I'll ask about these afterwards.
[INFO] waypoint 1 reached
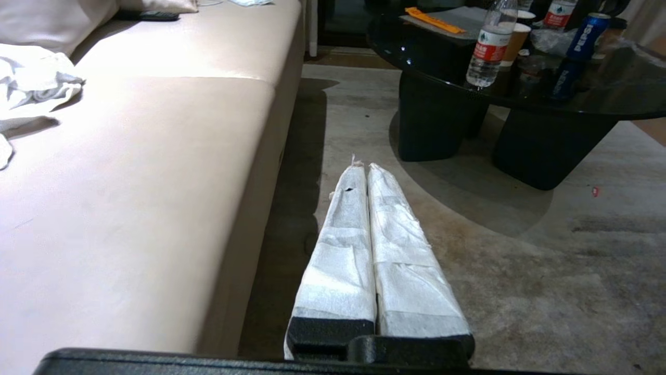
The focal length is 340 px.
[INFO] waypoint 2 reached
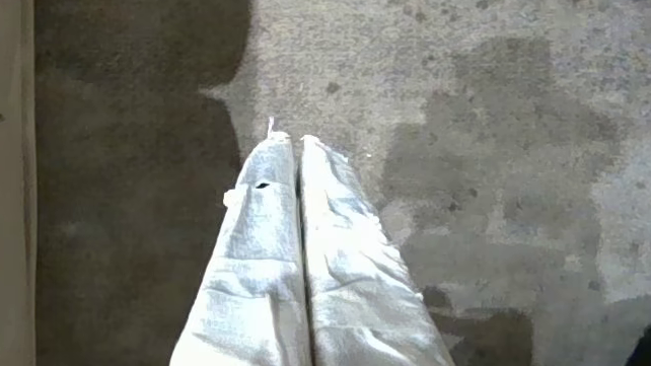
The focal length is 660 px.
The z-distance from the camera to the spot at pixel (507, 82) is 21.4 inches.
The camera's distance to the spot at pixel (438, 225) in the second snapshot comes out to 21.7 inches.
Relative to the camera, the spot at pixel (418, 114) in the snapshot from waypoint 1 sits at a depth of 44.0 inches.
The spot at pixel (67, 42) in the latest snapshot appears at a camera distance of 19.9 inches.
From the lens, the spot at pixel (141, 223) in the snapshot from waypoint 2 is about 20.7 inches away.
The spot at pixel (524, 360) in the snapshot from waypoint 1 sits 29.1 inches from the camera.
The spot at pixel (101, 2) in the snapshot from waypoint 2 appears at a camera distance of 19.9 inches.
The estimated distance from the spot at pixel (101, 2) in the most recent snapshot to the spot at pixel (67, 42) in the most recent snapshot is 1.7 inches.
